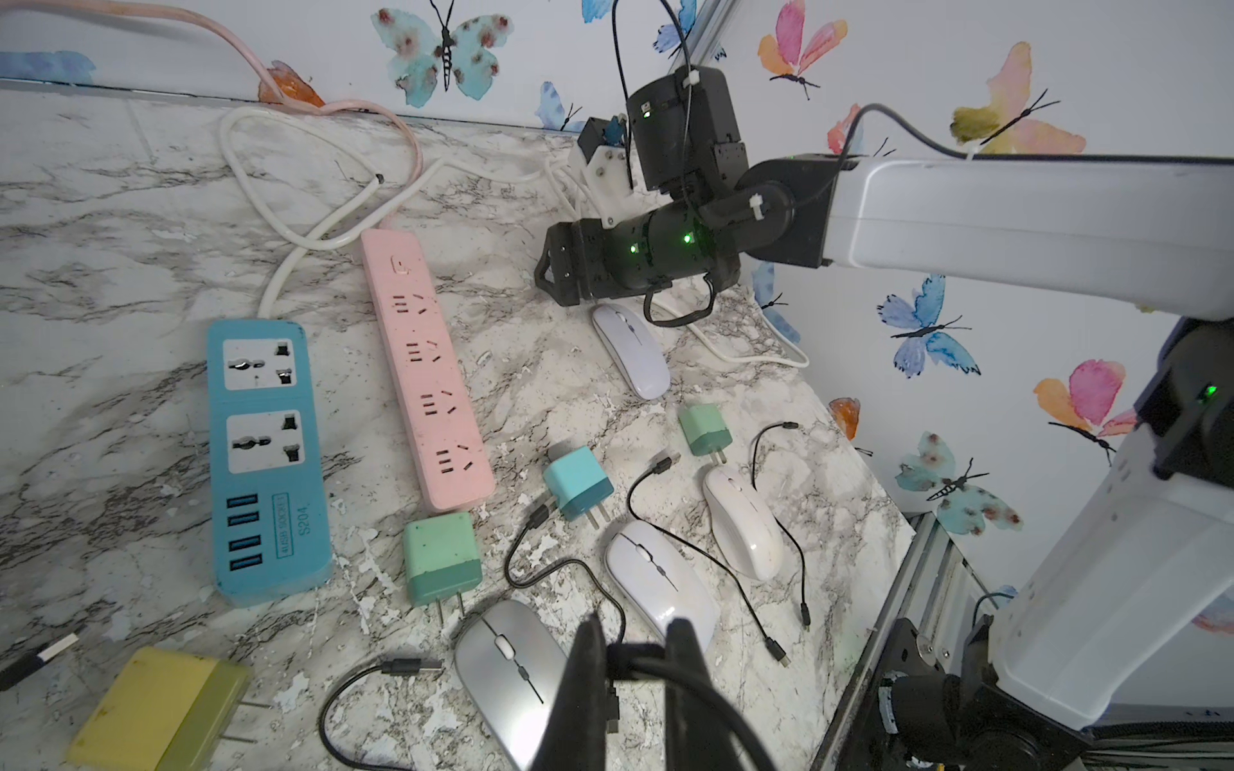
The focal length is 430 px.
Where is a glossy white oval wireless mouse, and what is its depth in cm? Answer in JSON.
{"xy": [657, 579], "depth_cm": 34.2}
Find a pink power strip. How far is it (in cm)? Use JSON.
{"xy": [443, 432], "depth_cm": 30.9}
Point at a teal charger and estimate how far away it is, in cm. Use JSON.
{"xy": [576, 480], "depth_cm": 34.4}
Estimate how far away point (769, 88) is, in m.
0.633
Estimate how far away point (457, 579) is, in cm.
27.0
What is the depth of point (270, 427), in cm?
25.4
